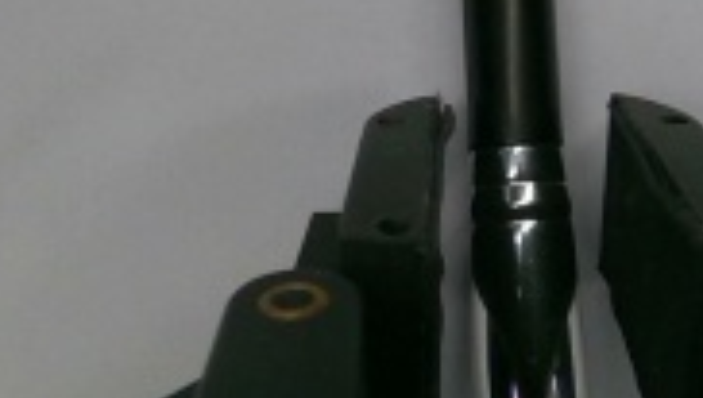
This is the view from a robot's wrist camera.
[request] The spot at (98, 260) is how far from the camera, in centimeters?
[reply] 11.9 centimeters
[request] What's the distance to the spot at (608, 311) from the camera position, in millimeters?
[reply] 94 millimeters
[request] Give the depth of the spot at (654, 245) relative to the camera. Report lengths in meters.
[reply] 0.076 meters
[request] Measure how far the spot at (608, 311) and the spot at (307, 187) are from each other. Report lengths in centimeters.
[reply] 4.3 centimeters
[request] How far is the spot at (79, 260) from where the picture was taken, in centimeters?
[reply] 12.0 centimeters
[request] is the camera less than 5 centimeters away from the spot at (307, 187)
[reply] no
